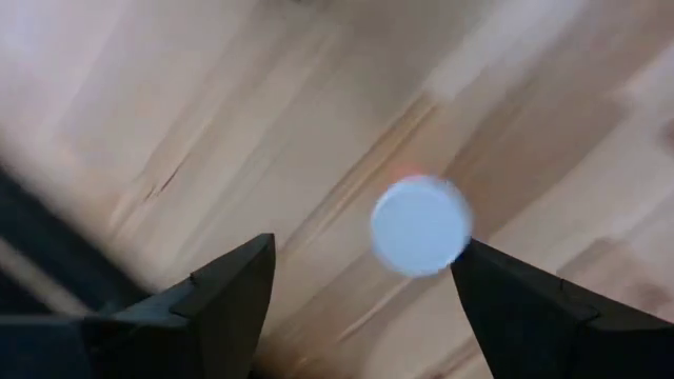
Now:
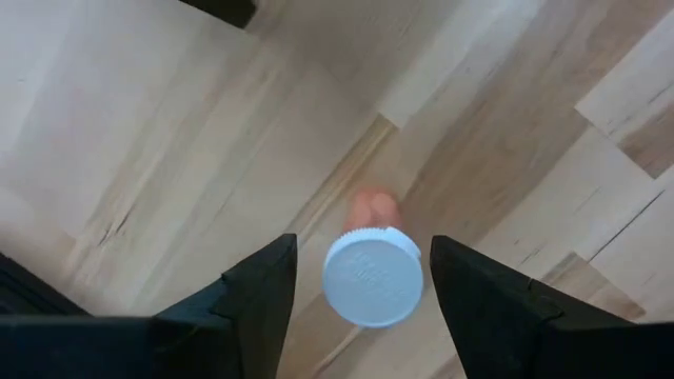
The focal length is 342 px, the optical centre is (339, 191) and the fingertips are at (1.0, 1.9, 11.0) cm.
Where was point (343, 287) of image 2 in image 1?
[393, 234]
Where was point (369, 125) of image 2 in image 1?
[416, 98]
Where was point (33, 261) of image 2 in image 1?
[77, 218]
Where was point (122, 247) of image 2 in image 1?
[166, 206]
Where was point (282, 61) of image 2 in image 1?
[334, 37]
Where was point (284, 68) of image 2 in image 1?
[335, 44]
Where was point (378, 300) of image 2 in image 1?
[428, 242]
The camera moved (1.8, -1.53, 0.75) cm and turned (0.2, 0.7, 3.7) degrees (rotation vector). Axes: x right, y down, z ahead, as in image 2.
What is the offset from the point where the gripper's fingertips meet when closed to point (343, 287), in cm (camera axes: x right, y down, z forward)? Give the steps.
Same point in image 1: (393, 234)
Lens distortion: small
Corrected for the turn = (393, 234) rotated by (-0.2, -0.7, -3.7) degrees = (391, 232)
Disparity in y = 232 − 287 = -55 px
Pixels from centre = 232 − 191 = 41 px
Depth = (focal length × move down − pixels from centre × move ahead) ÷ disparity = (342 × (-1.53) − 41 × 0.75) ÷ (-55) = (-523.26 − 30.75) ÷ (-55) = -554.01 ÷ (-55) = 10.1 cm
Right of the camera = (x − centre x) × depth ÷ focal length = (343 − 339) × 10.1 ÷ 342 = 0.1 cm
Down from the camera = (y − centre y) × depth ÷ focal length = (287 − 191) × 10.1 ÷ 342 = 2.8 cm
Offset = (right, down, depth) − fingertips = (0.1, 2.8, 10.1) − (1.0, 1.9, 11.0) = (-0.9, 0.9, -0.9) cm
Would the fingertips close on that exact spot? yes
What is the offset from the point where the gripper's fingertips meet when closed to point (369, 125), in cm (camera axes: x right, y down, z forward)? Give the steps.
Same point in image 1: (416, 98)
Lens distortion: small
Corrected for the turn = (416, 98) rotated by (-0.2, -0.7, -3.7) degrees = (405, 95)
Disparity in x = 405 − 369 = 36 px
Pixels from centre = 405 − 339 = 66 px
Depth = (focal length × move right − pixels from centre × move ahead) ÷ disparity = (342 × 1.8 − 66 × 0.75) ÷ 36 = (615.6 − 49.5) ÷ 36 = 566.1 ÷ 36 = 15.7 cm
Right of the camera = (x − centre x) × depth ÷ focal length = (369 − 339) × 15.7 ÷ 342 = 1.4 cm
Down from the camera = (y − centre y) × depth ÷ focal length = (125 − 191) × 15.7 ÷ 342 = -3.0 cm
Offset = (right, down, depth) − fingertips = (1.4, -3.0, 15.7) − (1.0, 1.9, 11.0) = (0.4, -4.9, 4.7) cm
Would the fingertips close on that exact spot? no
